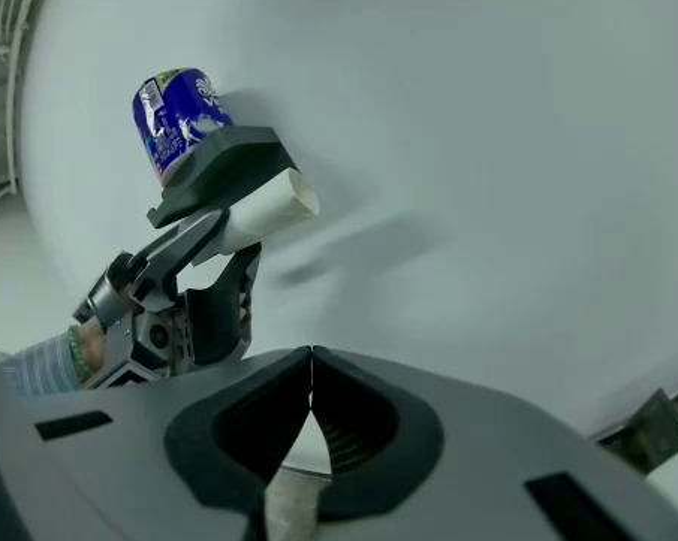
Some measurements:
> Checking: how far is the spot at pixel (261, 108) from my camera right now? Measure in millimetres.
205 mm from the camera.
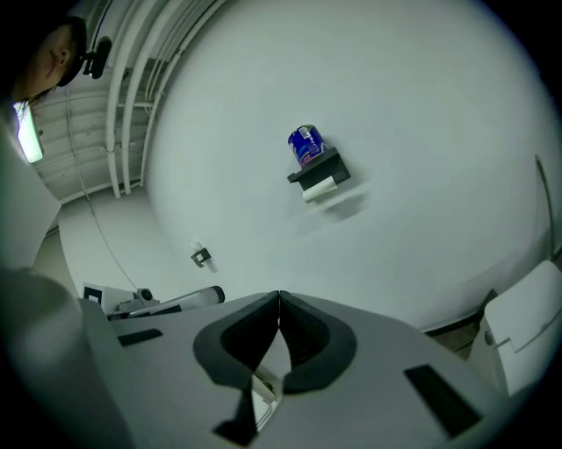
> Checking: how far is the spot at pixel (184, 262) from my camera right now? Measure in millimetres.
1532 mm from the camera.
